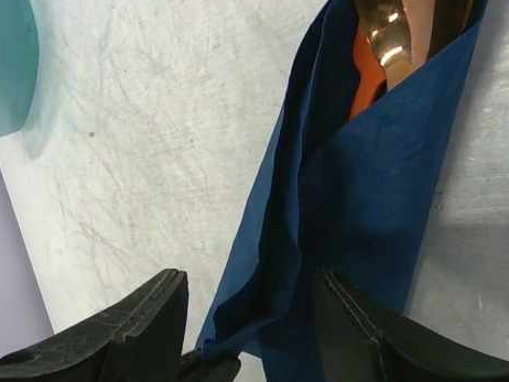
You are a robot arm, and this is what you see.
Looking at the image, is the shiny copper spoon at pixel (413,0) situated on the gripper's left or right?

Right.

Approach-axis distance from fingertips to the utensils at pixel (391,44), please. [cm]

4.6 cm.

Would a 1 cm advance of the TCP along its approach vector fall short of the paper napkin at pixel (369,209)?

Yes.

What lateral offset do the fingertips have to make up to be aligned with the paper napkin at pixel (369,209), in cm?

4.5 cm right.

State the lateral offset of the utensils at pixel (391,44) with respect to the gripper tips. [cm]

4.7 cm right.

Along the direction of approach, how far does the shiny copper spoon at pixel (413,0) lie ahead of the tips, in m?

0.045 m.

